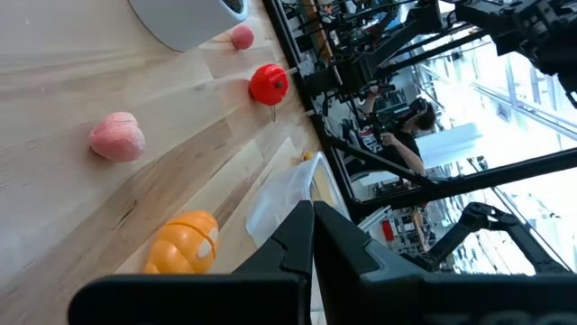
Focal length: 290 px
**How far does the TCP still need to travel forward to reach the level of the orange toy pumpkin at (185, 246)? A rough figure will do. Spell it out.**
seven centimetres

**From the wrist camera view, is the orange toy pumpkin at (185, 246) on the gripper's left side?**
yes

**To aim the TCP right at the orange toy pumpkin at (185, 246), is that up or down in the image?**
down

